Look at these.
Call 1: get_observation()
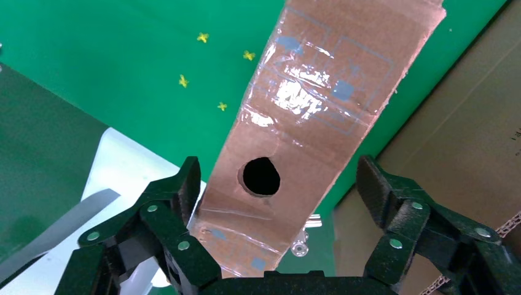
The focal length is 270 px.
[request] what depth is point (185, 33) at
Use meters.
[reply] 0.301
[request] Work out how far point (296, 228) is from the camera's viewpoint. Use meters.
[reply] 0.129
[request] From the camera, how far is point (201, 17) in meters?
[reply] 0.290
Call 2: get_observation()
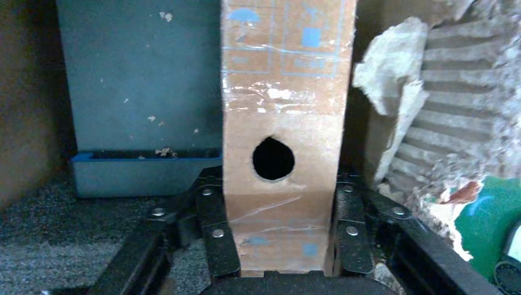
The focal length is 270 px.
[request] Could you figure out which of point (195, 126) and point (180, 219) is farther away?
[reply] point (195, 126)
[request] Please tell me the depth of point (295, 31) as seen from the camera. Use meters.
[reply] 0.093
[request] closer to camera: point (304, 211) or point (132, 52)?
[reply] point (304, 211)
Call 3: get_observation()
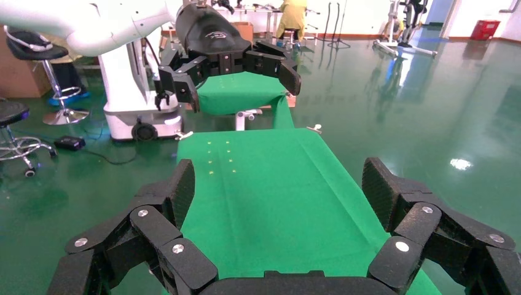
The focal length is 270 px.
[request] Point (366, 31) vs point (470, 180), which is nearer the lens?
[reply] point (470, 180)
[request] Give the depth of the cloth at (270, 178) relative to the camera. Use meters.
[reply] 0.825
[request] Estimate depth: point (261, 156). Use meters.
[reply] 0.918
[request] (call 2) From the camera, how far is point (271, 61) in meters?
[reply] 0.096
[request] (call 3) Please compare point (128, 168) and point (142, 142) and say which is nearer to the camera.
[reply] point (128, 168)
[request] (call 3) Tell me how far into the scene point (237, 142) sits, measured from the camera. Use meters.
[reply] 0.996
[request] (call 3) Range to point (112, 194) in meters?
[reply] 1.488
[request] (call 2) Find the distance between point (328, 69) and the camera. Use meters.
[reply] 0.097
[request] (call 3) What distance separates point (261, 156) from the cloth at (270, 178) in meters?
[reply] 0.117
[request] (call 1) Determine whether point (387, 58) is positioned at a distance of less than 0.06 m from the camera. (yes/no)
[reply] no
